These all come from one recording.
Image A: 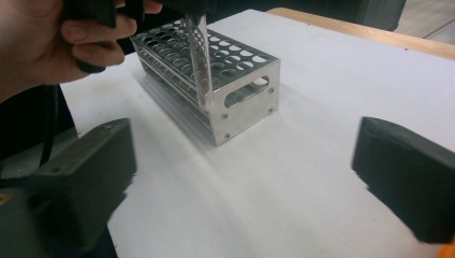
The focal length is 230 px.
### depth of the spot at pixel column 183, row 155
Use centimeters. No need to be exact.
28cm

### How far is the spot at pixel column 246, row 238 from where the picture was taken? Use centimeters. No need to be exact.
20cm

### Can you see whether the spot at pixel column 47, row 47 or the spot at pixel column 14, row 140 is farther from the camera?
The spot at pixel column 14, row 140

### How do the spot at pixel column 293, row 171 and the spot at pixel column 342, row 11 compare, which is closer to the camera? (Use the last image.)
The spot at pixel column 293, row 171

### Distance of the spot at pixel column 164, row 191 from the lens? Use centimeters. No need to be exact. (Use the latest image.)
24cm

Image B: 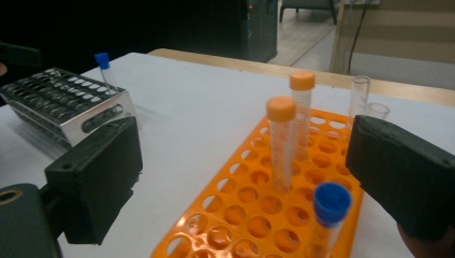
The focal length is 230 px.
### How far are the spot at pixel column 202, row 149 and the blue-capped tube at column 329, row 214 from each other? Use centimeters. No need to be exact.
25cm

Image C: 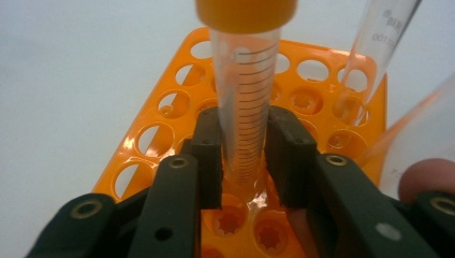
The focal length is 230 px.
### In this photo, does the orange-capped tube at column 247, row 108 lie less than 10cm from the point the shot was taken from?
Yes

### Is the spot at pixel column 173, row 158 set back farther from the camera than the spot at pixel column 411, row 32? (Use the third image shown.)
No

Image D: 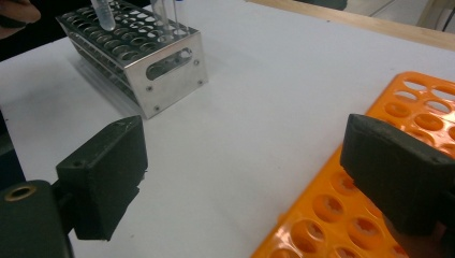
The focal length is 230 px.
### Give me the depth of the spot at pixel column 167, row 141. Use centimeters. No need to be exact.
26cm

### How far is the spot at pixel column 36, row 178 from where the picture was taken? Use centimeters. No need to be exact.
24cm

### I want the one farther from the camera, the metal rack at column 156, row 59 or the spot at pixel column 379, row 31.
The spot at pixel column 379, row 31

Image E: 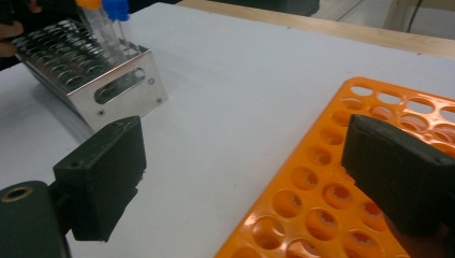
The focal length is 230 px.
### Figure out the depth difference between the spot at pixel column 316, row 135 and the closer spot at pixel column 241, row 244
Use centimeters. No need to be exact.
5cm

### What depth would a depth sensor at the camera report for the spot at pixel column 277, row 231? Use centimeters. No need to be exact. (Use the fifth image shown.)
14cm

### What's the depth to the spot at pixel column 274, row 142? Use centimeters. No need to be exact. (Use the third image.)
9cm

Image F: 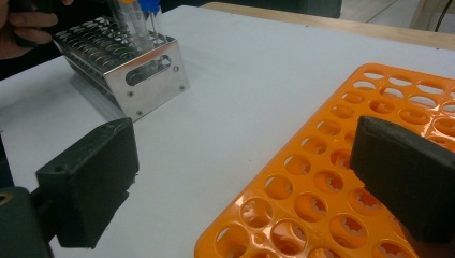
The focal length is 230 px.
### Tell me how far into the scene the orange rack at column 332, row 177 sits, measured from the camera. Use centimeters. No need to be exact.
15cm

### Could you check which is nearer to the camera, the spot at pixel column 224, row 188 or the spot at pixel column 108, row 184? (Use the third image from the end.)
The spot at pixel column 108, row 184

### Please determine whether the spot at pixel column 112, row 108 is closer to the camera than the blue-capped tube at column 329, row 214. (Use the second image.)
No

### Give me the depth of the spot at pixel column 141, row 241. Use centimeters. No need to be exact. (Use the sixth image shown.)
19cm

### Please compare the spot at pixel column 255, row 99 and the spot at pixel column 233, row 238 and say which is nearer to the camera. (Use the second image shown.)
The spot at pixel column 233, row 238

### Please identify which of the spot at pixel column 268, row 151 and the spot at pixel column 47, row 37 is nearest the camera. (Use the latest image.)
The spot at pixel column 268, row 151

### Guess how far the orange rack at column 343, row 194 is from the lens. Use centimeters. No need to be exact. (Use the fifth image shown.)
15cm

